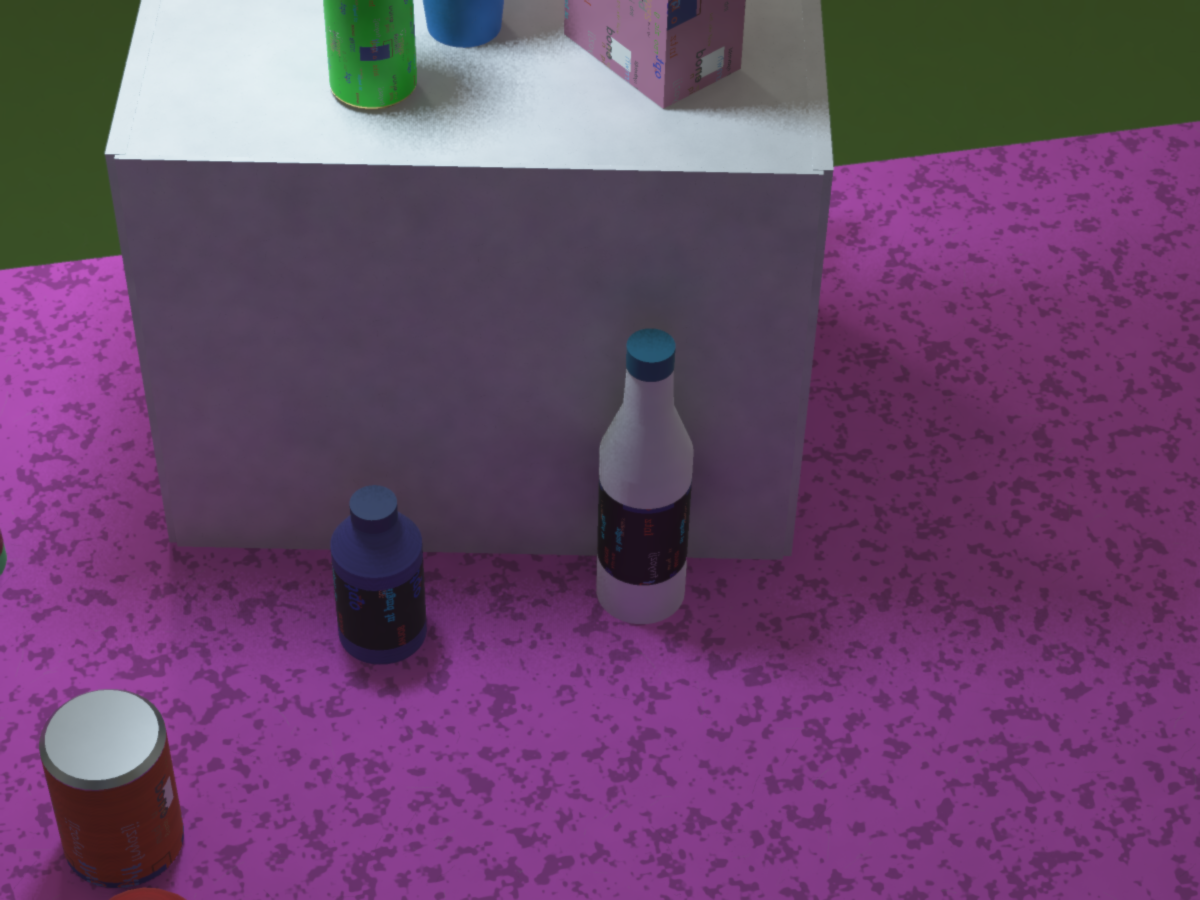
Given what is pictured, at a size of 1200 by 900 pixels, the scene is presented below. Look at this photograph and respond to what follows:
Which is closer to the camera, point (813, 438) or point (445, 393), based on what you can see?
point (445, 393)

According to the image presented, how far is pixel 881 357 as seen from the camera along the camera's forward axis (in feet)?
6.047

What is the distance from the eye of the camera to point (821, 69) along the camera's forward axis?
1.523 meters

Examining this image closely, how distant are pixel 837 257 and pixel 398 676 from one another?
1.715 ft

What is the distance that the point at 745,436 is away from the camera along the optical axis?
161.6cm

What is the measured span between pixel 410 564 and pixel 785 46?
1.320 feet

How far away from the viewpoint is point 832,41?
346.2cm

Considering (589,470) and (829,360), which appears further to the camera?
(829,360)

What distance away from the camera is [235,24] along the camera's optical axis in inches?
60.84

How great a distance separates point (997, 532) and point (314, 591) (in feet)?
1.554

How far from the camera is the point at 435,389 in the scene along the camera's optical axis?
1589mm

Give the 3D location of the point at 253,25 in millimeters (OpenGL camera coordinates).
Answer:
(-216, 265, -1545)

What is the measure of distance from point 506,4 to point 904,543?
1.523 feet

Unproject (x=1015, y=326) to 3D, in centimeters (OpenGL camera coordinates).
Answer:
(31.3, 9.3, -186.8)

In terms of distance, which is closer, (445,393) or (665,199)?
(665,199)

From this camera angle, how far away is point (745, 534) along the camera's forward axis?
1.686 meters

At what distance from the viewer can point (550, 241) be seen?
149.6 centimetres
